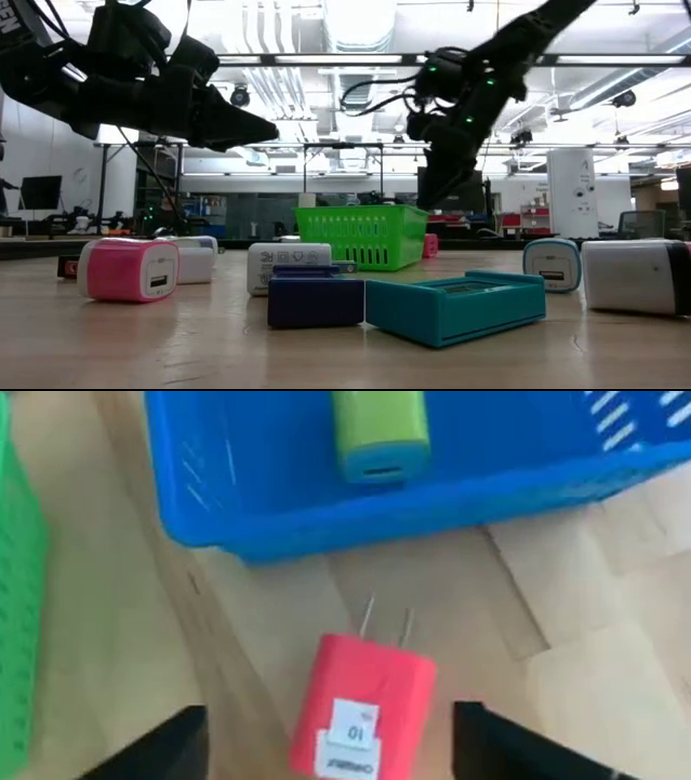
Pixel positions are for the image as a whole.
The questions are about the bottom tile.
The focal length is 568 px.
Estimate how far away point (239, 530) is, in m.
0.136
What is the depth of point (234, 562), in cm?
19.5
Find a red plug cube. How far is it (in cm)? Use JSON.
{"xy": [365, 716], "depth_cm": 15.2}
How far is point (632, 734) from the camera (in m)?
0.180
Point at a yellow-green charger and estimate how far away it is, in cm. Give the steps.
Position in the image: (377, 409)
Opposite edges: (334, 416), (424, 406)
Apparent size = √((424 − 334)² + (416 − 406)²) = 91 px
True size ≈ 2.7 cm
Distance = focal length × true size ÷ apparent size = 568 × 2.7 ÷ 91 = 16.9 cm
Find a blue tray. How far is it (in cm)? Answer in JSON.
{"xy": [466, 451], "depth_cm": 19.7}
